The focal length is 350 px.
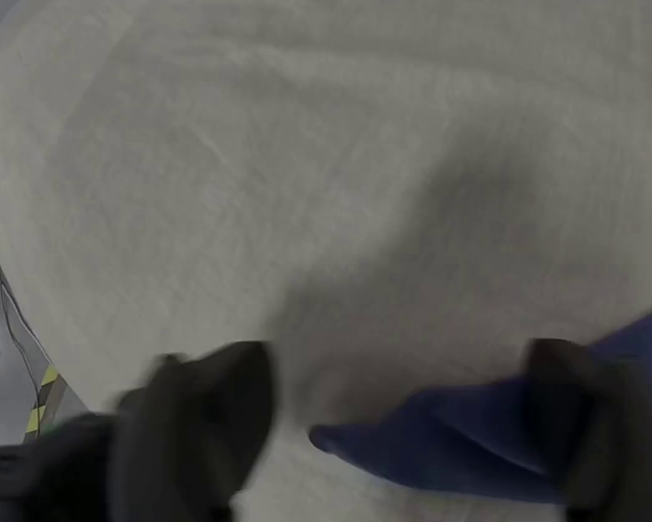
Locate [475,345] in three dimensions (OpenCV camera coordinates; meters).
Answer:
(0.049, 0.031, 0.112)

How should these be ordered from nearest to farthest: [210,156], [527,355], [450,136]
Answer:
[527,355]
[450,136]
[210,156]

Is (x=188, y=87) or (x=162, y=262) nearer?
(x=162, y=262)

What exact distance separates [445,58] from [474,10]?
0.156ft

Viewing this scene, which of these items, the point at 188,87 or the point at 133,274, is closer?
the point at 133,274

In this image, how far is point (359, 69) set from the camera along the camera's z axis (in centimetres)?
15.1

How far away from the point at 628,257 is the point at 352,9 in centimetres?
19.2

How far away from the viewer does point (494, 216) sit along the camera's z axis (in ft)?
0.395

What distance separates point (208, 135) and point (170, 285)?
72 millimetres

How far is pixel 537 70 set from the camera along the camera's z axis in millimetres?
131

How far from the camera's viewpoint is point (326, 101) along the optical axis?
0.491 feet

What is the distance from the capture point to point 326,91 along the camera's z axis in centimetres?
15.1

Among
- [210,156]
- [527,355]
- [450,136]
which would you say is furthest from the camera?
[210,156]

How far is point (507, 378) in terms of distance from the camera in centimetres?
10.7

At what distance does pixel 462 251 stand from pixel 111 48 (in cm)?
28.0

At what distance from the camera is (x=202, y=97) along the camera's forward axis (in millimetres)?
167

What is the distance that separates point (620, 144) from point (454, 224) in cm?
9.2

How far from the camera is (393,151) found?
13.6cm

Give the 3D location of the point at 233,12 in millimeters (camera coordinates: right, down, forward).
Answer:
(-68, -154, 186)

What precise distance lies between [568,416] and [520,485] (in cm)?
4.4

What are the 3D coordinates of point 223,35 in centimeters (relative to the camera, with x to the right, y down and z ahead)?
(-6.9, -13.0, 18.0)

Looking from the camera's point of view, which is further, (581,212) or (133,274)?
(133,274)

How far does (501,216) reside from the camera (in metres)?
0.120
